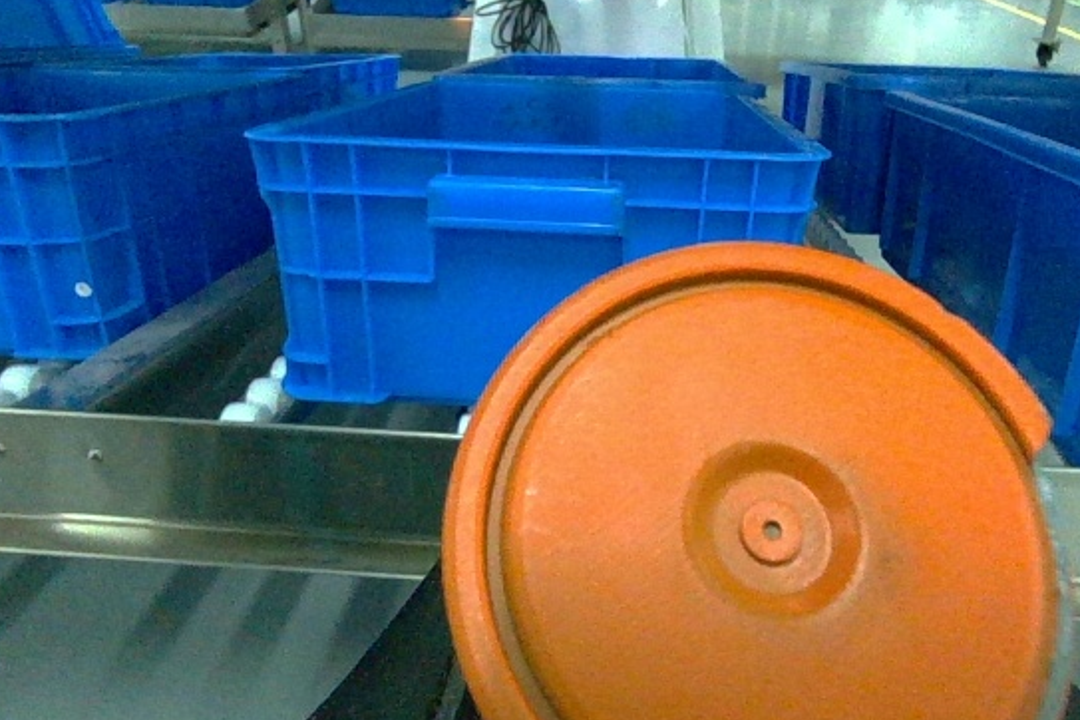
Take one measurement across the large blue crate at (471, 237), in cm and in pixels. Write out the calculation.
True size ~ 30.3 cm
Endpoints: (281, 266), (812, 186)
Size in the image = sqrt((812 - 281)**2 + (266 - 186)**2) = 537 px
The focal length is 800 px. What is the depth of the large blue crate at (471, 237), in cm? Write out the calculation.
Distance from the camera = focal length * true size / size in the image = 800 * 30.3 / 537 = 45.1 cm
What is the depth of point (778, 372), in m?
0.07
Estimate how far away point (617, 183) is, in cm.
42.1
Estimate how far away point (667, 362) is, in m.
0.07
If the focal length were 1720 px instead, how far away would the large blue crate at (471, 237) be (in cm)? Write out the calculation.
Distance from the camera = focal length * true size / size in the image = 1720 * 30.3 / 537 = 97.1 cm
